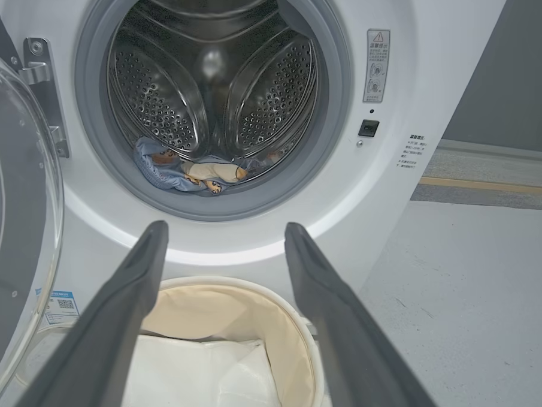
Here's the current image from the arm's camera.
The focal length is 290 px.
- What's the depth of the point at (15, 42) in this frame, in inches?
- The camera is 10.3 inches from the point at (15, 42).
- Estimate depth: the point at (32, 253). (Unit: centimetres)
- I'd say 24.4 centimetres.
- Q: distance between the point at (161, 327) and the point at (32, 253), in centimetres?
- Somewhere around 28.3 centimetres.
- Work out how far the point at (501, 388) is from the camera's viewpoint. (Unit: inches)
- The depth is 26.1 inches.
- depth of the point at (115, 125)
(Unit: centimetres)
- The point at (115, 125) sits about 36.5 centimetres away.
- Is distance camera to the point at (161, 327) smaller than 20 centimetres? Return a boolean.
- False
